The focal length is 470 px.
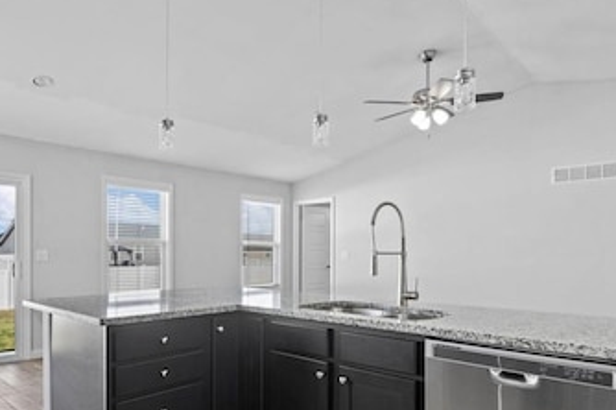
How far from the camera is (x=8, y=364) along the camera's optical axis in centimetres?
437

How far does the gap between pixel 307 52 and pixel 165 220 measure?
302 centimetres

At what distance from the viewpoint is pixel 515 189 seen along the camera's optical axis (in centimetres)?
598

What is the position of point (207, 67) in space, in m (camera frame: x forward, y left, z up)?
(4.27, 0.91, 1.18)

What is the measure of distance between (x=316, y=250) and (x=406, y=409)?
19.9 ft

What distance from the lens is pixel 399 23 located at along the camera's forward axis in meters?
4.19

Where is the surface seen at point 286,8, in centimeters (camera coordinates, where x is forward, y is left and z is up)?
(374, 19, 143)

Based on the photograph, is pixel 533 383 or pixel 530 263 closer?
pixel 533 383

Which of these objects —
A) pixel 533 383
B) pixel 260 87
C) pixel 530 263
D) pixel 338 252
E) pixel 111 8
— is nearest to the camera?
pixel 533 383

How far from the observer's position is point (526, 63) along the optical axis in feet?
17.6

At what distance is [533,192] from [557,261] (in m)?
0.83

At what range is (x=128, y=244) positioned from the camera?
5718 millimetres

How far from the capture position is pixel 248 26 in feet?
12.6

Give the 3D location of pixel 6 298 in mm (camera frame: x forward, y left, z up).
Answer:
(4576, 3152, -975)

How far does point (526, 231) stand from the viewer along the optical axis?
585 cm

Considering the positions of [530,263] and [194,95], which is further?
[530,263]

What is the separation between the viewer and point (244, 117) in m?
5.35

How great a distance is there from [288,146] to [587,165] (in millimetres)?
3418

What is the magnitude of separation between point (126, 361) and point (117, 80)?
9.51 feet

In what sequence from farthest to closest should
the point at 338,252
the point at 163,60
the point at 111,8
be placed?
the point at 338,252, the point at 163,60, the point at 111,8

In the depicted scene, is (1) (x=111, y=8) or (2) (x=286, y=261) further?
(2) (x=286, y=261)

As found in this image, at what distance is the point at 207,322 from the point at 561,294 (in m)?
4.67

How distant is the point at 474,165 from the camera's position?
6.29 m
